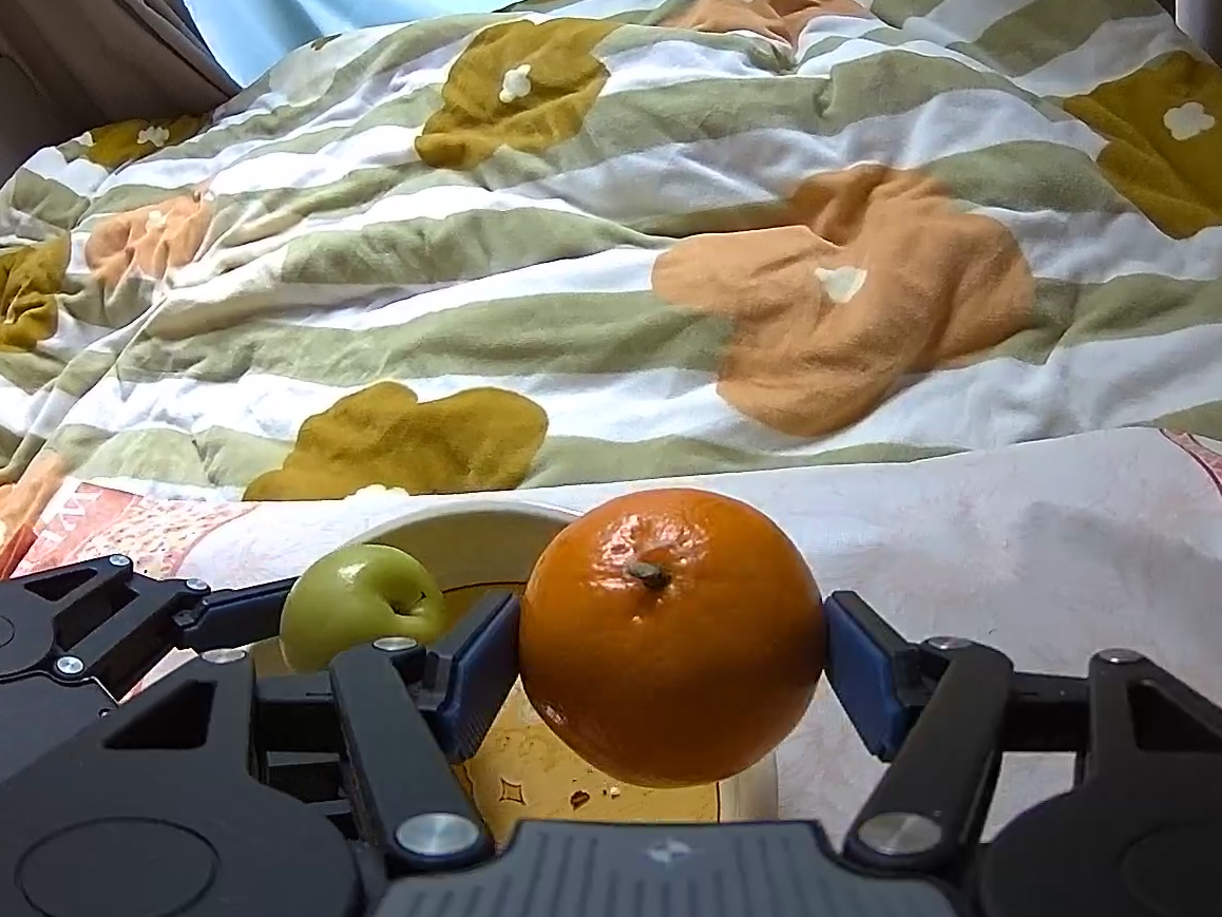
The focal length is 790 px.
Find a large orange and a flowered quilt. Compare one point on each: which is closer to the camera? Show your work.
Large orange: at (668, 616), depth ≈ 12.1 cm
Flowered quilt: at (915, 187), depth ≈ 60.4 cm
Depths: 12.1 < 60.4
Closer: large orange
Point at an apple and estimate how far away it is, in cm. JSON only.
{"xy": [364, 592], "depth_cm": 19.1}
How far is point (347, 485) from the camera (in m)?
0.601
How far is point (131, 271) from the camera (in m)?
0.885
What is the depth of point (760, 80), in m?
0.688
